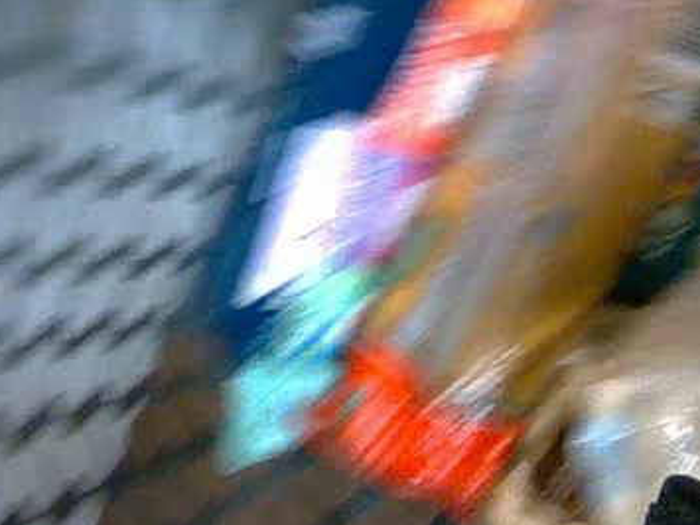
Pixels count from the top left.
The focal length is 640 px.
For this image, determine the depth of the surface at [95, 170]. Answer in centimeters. 22.2 cm
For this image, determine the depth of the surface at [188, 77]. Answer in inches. 9.1 in
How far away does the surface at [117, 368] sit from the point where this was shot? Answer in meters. 0.268 m
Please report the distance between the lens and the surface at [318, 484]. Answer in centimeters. 29.7 cm
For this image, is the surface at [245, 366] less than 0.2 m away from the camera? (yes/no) no
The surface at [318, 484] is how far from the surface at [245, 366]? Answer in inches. 2.6 in
